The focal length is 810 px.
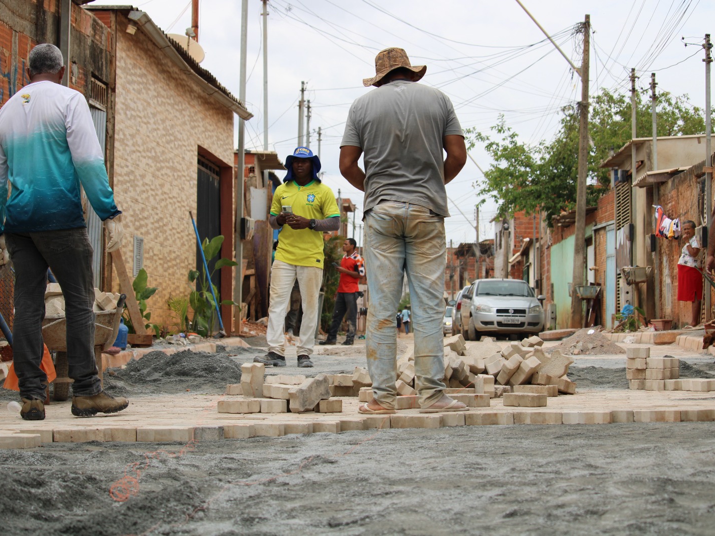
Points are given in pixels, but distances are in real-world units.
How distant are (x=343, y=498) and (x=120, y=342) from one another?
5915 mm

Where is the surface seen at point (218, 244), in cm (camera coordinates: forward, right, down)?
(1349, -233, -40)

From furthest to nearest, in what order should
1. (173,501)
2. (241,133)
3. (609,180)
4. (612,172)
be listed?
(609,180) > (612,172) > (241,133) > (173,501)

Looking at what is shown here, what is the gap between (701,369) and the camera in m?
7.07

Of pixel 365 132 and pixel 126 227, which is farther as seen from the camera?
pixel 126 227

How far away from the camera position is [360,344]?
1416 centimetres

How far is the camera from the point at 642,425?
12.0 feet

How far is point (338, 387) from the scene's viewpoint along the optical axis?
548 centimetres

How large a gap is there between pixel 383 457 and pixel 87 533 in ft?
3.99

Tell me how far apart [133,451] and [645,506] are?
2006mm

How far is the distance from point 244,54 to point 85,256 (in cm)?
1330

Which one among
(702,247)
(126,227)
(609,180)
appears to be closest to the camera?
(126,227)

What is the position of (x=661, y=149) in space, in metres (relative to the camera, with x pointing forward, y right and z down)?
(21.51, 8.17, -3.18)

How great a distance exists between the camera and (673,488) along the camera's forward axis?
2.21m

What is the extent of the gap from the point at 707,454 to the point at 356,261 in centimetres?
1093

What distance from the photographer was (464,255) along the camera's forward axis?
6913cm

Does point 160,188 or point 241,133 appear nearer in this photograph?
point 160,188

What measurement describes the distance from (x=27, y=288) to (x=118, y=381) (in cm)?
200

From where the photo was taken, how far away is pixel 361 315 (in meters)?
39.1

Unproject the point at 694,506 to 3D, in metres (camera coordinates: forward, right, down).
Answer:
(2.03, 0.85, 0.60)

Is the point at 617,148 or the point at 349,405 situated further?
the point at 617,148

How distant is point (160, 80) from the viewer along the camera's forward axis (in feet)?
40.7

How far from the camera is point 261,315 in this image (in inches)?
852
